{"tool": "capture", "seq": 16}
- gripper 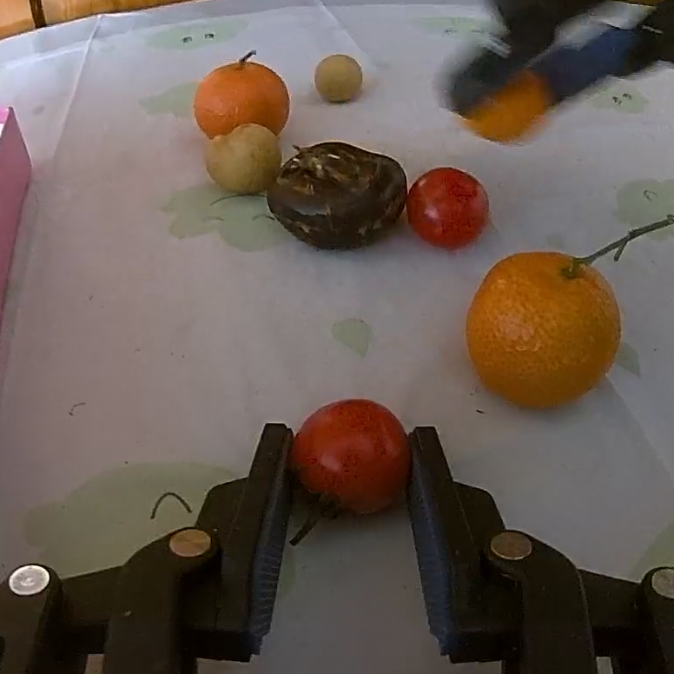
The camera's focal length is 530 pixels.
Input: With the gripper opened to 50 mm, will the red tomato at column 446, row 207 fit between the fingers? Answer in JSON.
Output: {"result": true}
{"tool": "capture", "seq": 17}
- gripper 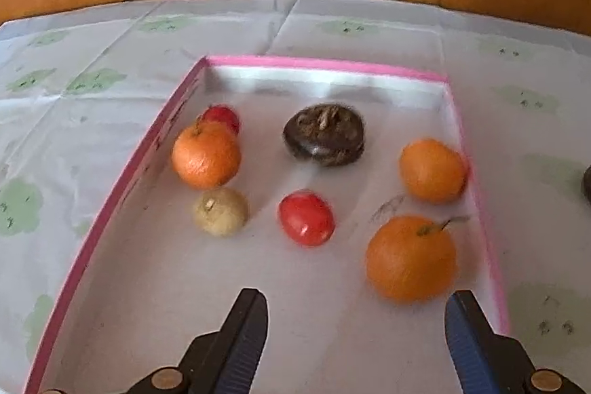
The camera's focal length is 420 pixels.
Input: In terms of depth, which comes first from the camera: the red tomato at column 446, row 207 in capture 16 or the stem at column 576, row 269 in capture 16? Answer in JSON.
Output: {"result": "stem"}
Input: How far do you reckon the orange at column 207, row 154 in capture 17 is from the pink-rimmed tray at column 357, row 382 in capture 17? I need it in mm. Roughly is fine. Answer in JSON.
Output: {"result_mm": 137}
